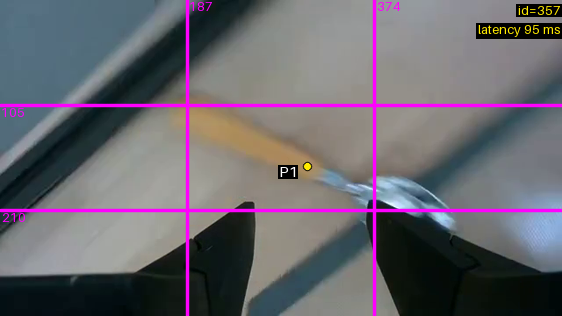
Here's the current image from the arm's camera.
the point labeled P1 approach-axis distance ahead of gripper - 2.7 in.
